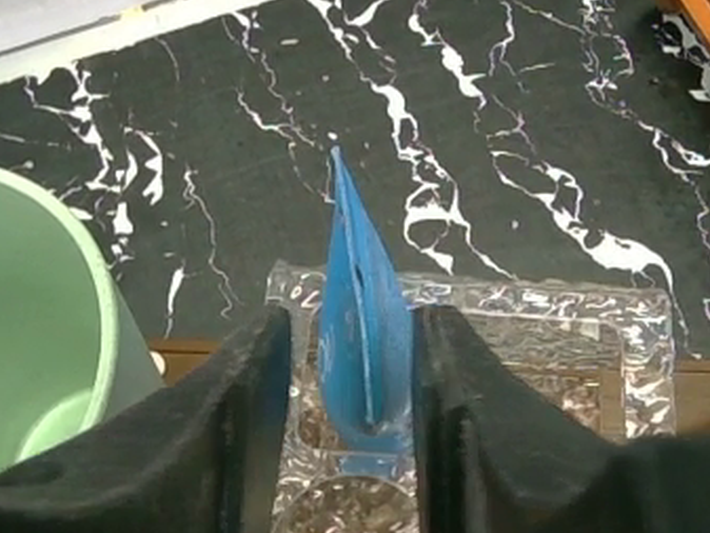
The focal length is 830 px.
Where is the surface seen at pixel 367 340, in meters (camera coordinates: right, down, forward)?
(0.002, 0.013, 0.150)

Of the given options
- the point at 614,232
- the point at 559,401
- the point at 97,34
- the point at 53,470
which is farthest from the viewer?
the point at 97,34

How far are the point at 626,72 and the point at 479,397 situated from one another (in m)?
0.297

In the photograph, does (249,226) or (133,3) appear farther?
(133,3)

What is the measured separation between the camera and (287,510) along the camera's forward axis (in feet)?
0.622

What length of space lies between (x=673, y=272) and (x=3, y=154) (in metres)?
0.281

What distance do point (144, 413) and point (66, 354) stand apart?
0.167 metres

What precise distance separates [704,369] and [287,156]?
18.2 cm

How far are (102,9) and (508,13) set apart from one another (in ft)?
0.623

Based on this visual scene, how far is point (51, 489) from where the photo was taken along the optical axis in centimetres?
6.9

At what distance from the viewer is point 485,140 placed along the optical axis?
13.64 inches

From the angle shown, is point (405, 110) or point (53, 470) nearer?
point (53, 470)

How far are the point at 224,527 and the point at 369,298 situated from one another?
63 mm

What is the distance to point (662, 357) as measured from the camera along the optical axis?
0.196 meters

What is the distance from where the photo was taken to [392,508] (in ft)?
0.618

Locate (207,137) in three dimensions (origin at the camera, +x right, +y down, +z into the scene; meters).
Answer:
(-0.062, -0.055, 0.354)

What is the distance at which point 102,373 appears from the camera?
15.3 centimetres

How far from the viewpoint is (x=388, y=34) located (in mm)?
370

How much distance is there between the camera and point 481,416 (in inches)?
3.59

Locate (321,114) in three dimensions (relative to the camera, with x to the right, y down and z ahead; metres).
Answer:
(-0.014, -0.065, 0.356)

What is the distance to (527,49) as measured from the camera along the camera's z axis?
363mm

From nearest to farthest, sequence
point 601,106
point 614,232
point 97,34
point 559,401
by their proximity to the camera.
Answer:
point 559,401
point 614,232
point 601,106
point 97,34

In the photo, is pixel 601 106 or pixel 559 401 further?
pixel 601 106
